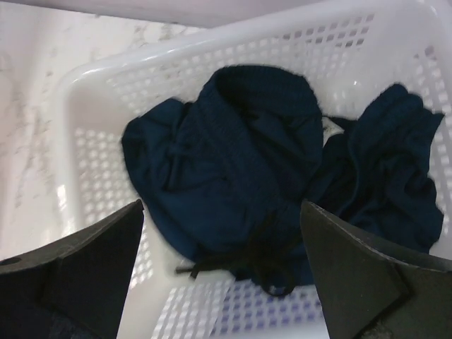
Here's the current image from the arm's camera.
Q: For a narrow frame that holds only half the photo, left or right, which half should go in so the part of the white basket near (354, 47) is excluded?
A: left
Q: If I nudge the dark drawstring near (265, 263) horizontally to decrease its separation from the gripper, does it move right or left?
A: left
